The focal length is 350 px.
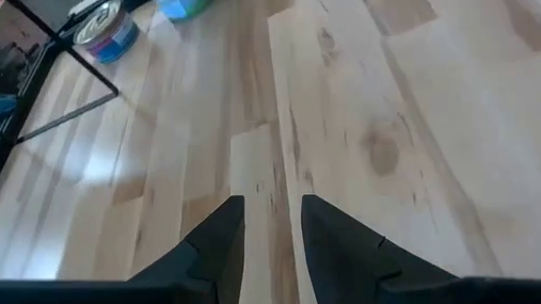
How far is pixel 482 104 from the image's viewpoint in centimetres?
21.0

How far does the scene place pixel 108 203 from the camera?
309mm

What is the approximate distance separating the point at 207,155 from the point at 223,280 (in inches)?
8.99

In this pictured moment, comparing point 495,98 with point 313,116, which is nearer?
point 495,98

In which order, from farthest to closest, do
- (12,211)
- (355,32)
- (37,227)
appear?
(12,211)
(37,227)
(355,32)

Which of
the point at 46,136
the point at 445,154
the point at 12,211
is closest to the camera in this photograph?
the point at 445,154

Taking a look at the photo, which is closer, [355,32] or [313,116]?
[313,116]

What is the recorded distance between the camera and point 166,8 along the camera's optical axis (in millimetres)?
441

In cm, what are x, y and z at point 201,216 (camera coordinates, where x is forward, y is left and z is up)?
(25.4, 5.2, -4.8)

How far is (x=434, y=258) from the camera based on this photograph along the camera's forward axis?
17.6 centimetres

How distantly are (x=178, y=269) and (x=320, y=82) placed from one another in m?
0.235

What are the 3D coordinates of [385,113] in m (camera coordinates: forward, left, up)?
(0.235, -0.076, 0.025)

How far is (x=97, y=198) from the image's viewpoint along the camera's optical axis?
0.319 m

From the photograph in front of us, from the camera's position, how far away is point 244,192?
249 mm

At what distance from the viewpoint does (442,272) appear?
0.063 m

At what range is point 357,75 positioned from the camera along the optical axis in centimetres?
26.4

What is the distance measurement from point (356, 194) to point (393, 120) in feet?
0.186

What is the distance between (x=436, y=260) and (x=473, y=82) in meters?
0.114

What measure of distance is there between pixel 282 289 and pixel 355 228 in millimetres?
133

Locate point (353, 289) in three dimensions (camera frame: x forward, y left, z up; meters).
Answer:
(0.070, -0.017, -0.028)

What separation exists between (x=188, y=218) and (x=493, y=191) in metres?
0.193

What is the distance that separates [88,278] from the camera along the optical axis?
0.268 m

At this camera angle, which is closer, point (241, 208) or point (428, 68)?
point (241, 208)
